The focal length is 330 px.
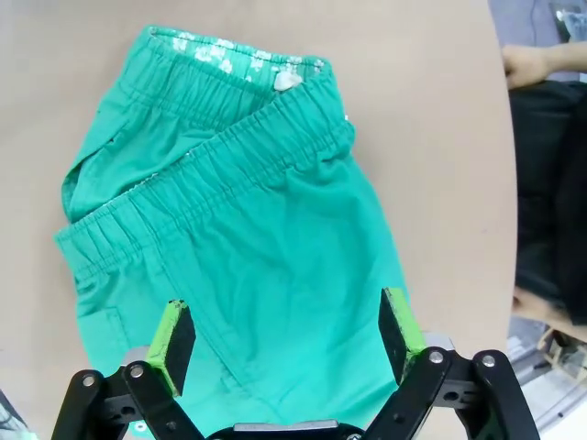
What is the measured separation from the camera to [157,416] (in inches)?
2.89

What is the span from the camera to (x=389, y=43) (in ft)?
0.71

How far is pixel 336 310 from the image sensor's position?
23.4 cm

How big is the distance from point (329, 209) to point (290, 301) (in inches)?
2.74

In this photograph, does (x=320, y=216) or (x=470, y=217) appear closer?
(x=320, y=216)

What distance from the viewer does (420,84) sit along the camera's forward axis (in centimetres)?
22.9

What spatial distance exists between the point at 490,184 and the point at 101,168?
306 millimetres

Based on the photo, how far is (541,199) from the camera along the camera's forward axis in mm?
362

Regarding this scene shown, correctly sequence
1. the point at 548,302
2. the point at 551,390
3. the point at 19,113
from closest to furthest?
1. the point at 19,113
2. the point at 548,302
3. the point at 551,390

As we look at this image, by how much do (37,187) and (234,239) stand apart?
0.543 ft

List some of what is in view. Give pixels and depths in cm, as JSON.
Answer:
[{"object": "shorts", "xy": [248, 230], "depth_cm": 21.0}]

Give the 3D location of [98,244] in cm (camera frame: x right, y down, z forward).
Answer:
(-12.6, 1.0, 19.2)

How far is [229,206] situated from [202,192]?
19 mm

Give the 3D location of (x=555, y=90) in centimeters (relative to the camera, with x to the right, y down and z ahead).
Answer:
(35.7, -19.0, 32.5)

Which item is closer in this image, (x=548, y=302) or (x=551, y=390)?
(x=548, y=302)

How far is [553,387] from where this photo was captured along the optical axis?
1.39 meters

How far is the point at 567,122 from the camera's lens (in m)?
0.31

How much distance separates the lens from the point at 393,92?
0.749 ft
